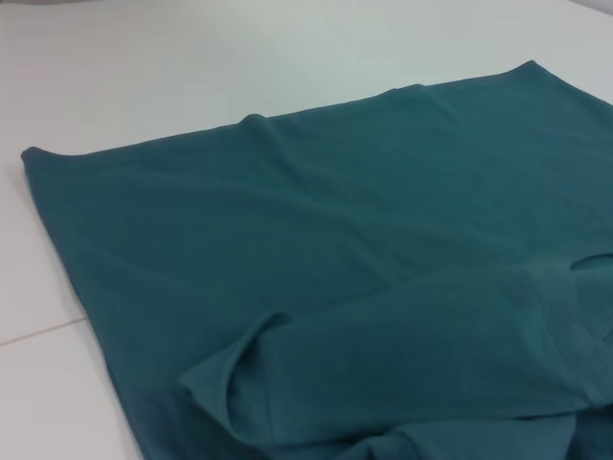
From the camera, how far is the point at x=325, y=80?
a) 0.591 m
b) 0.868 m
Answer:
a
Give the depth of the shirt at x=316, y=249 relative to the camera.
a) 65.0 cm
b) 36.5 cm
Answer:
b
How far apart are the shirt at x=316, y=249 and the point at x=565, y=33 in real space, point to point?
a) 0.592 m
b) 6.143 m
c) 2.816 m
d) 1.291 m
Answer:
a
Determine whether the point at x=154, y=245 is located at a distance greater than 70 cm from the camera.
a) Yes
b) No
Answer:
b
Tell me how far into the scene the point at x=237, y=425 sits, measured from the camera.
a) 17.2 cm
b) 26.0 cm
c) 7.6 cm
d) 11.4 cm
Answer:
b
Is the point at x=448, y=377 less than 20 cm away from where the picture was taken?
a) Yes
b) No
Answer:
b
